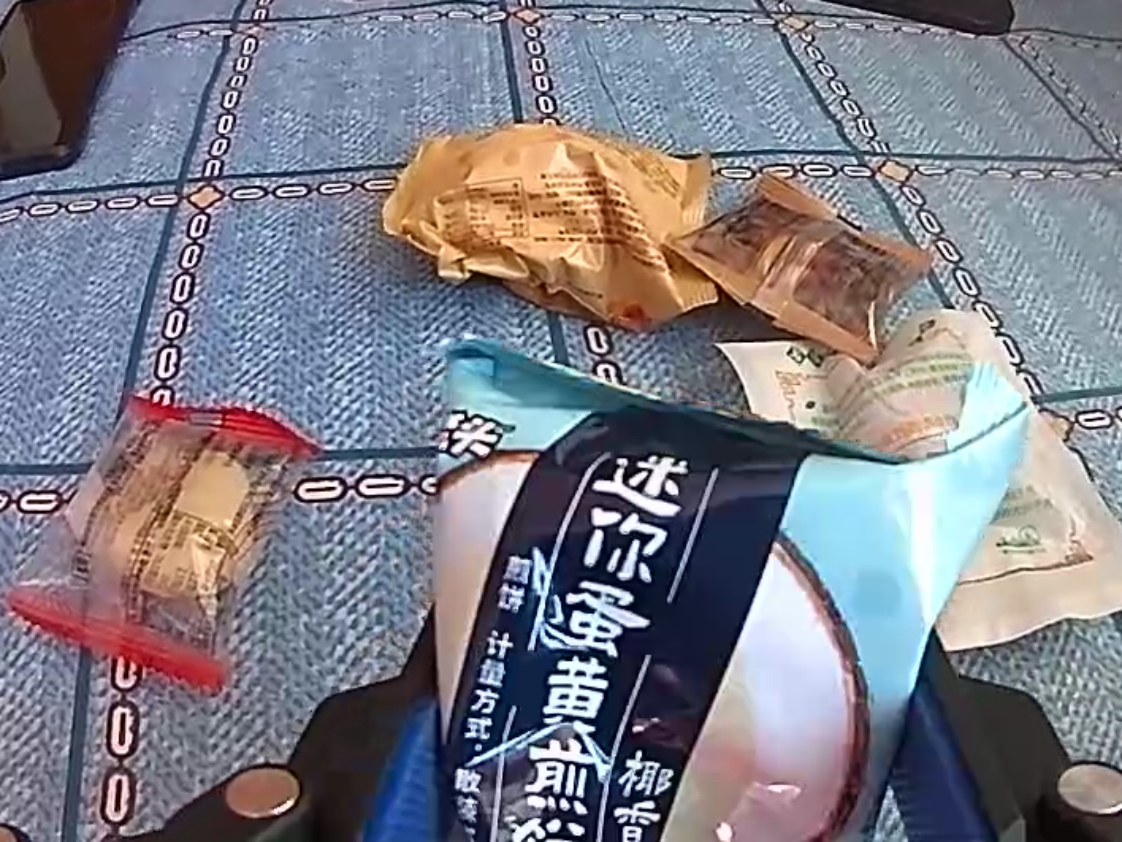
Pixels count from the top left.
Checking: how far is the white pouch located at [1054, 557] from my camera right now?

22.2 centimetres.

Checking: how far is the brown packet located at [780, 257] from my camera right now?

27.5 centimetres.

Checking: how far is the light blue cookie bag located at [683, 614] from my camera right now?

9.4 centimetres.

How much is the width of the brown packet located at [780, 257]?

5.5 centimetres.

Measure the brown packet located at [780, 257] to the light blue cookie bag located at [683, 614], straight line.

19.2 centimetres.

